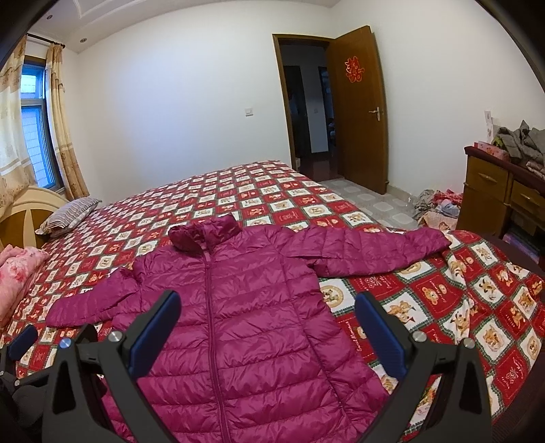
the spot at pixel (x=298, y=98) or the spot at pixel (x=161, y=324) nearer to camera the spot at pixel (x=161, y=324)
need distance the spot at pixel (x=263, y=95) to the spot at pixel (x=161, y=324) 2.38 m
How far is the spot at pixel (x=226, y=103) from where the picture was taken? 1.86 m
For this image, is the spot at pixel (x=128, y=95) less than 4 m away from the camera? yes
